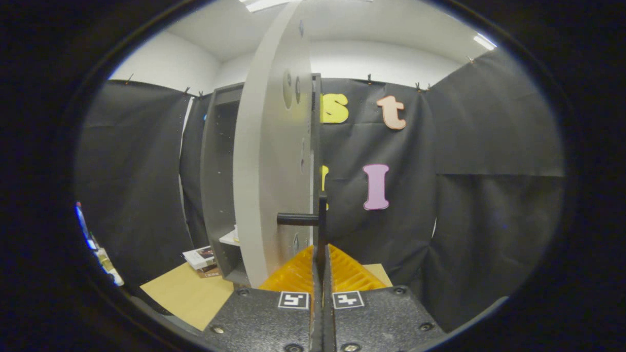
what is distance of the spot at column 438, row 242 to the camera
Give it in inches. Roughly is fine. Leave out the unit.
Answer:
36
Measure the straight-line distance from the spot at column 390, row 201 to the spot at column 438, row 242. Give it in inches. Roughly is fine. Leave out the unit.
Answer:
22
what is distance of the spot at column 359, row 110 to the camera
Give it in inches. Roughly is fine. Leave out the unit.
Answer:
44
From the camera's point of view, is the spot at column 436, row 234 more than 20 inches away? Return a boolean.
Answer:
True
